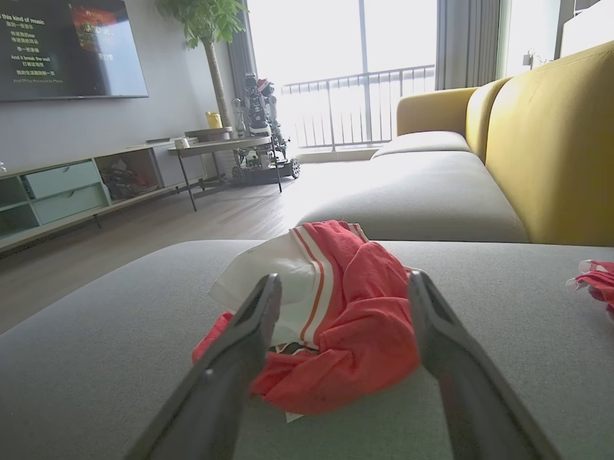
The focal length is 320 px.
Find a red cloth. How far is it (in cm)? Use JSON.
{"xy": [309, 382], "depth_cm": 22.6}
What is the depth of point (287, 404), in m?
0.23
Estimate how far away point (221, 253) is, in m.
0.59
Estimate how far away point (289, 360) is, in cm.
25.0
